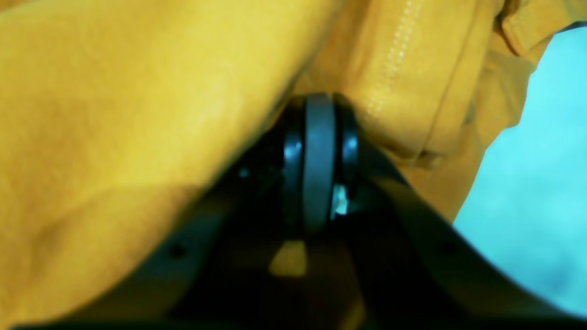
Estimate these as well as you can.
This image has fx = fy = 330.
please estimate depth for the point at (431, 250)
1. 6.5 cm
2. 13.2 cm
1
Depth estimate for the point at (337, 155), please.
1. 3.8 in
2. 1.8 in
1
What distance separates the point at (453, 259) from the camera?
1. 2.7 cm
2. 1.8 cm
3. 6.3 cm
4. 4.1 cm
3
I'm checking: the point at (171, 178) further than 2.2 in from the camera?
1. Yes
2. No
1
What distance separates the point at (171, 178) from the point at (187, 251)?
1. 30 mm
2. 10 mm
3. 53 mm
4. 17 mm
1
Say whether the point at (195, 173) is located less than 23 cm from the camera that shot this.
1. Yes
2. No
1
